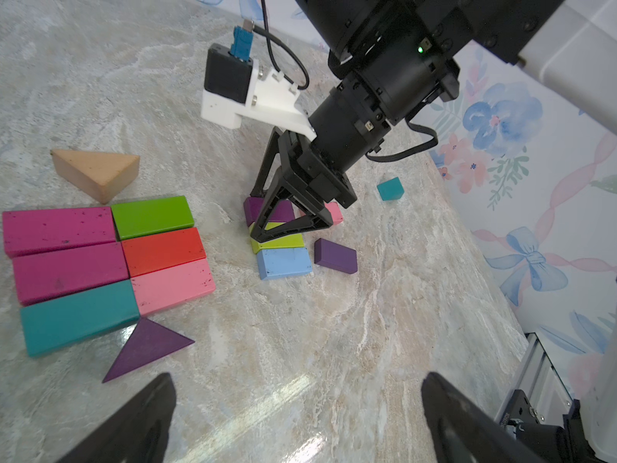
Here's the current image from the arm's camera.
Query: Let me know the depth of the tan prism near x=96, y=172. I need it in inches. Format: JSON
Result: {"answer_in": 7.7}
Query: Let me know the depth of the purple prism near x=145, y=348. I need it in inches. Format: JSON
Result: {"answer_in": 6.7}
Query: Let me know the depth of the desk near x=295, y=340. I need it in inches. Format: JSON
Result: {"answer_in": 10.6}
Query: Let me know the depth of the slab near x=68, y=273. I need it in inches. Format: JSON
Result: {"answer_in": 6.9}
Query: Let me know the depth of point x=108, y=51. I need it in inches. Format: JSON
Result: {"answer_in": 10.8}
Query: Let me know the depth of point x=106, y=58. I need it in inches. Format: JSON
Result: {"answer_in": 10.6}
